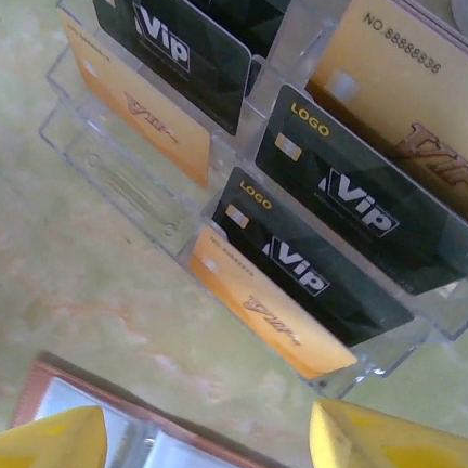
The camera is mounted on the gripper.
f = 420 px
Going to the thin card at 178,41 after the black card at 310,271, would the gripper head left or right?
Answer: Left.
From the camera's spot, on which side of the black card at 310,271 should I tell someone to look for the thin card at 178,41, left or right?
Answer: Left.
